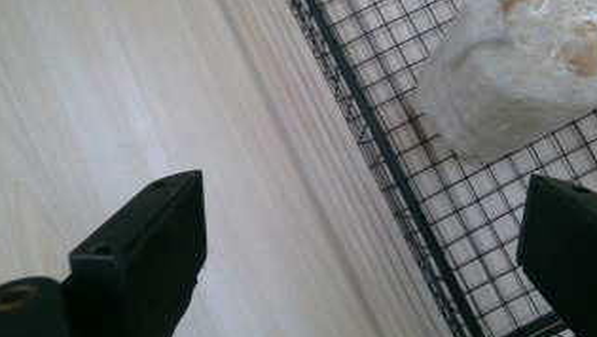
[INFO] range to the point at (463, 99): 6.0 inches
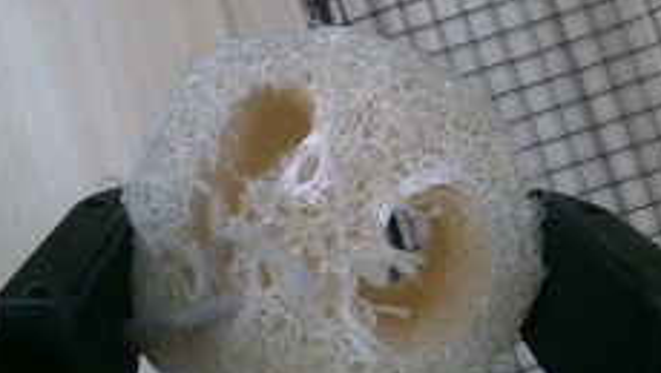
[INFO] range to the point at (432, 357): 2.9 inches
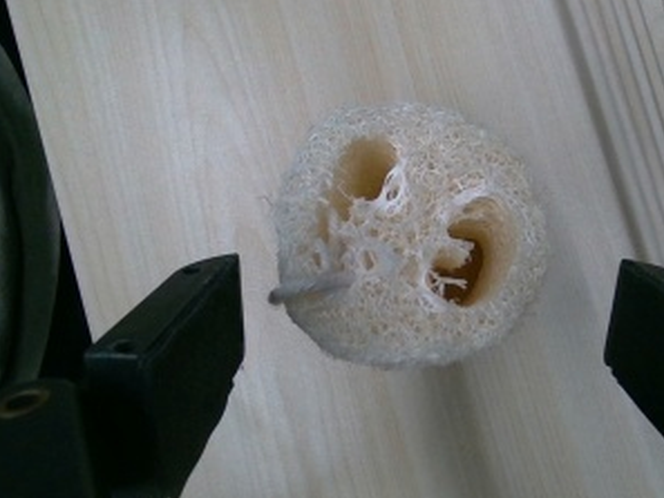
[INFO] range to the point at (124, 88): 7.8 inches
